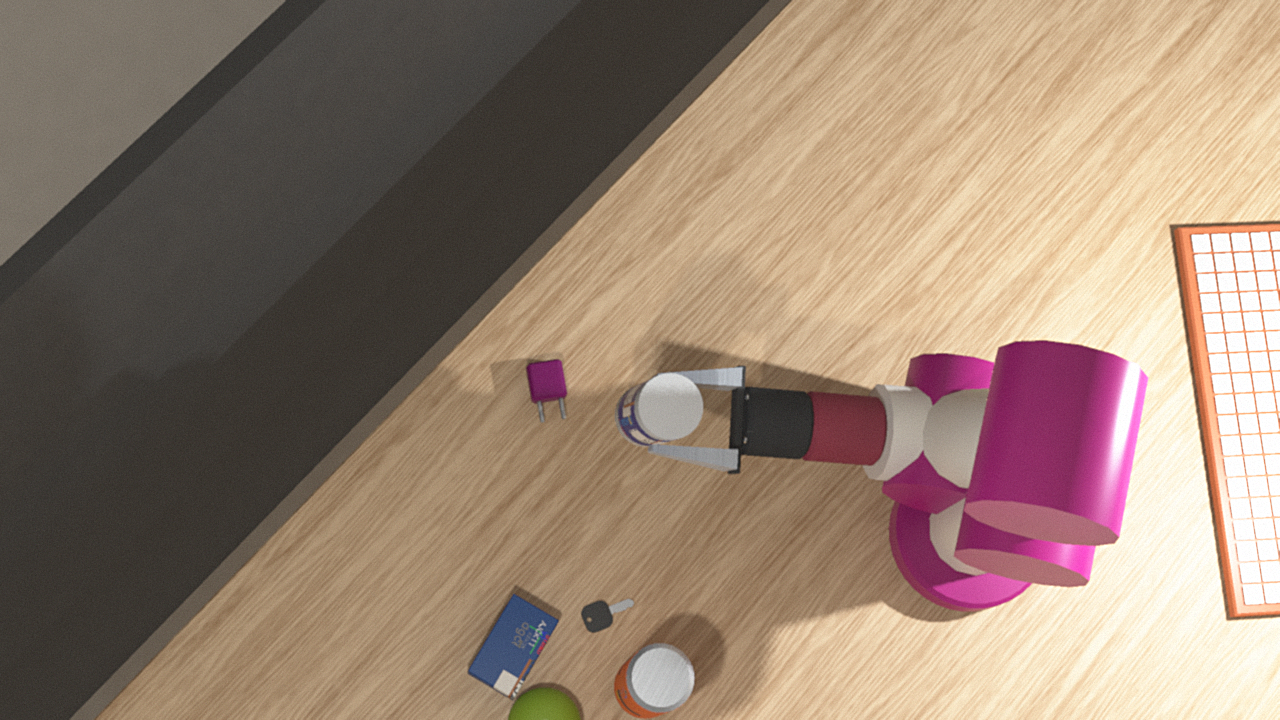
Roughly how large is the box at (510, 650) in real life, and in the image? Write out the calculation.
True size ≈ 7.5 cm
Edges: (490, 686), (536, 607)
Size in the image = √((536 - 490)² + (686 - 607)²) = 91 px
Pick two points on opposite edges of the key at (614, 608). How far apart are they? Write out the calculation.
True size ≈ 4.4 cm
Edges: (584, 621), (632, 602)
Size in the image = √((632 - 584)² + (621 - 602)²) = 52 px
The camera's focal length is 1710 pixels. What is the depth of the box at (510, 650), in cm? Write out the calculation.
Distance from the camera = focal length × true size / size in the image = 1710 × 7.5 / 91 = 140.9 cm
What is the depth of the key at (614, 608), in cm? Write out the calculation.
Distance from the camera = focal length × true size / size in the image = 1710 × 4.4 / 52 = 144.7 cm
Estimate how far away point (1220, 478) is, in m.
1.530
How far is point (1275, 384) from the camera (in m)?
1.553
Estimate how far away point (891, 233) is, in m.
1.573
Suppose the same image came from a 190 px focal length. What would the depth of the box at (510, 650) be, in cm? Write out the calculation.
Distance from the camera = focal length × true size / size in the image = 190 × 7.5 / 91 = 15.7 cm
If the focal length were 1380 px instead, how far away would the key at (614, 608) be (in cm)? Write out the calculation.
Distance from the camera = focal length × true size / size in the image = 1380 × 4.4 / 52 = 116.8 cm
